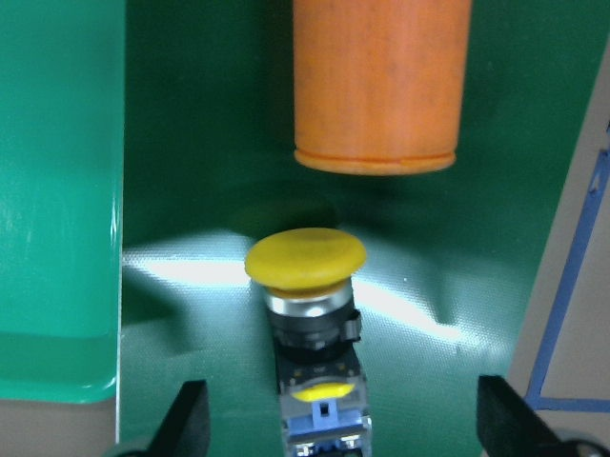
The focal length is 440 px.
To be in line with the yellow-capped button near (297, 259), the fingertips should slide 1.4cm to the left.
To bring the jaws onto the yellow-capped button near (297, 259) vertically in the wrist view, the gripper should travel 5.2cm up.
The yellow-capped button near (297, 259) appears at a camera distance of 13.3cm.
